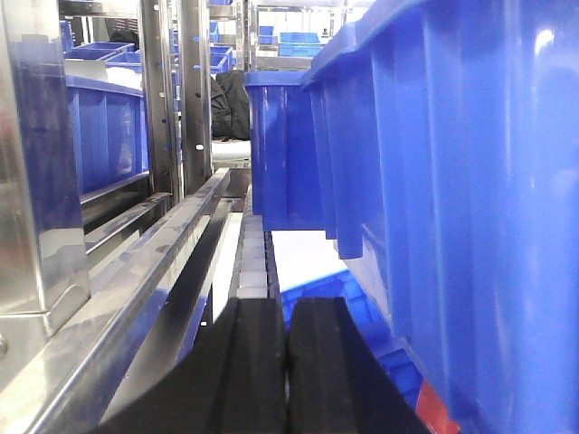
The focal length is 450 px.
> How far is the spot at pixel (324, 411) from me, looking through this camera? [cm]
7.1
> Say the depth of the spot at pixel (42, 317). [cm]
23.5
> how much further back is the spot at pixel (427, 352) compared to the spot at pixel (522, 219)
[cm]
7.7
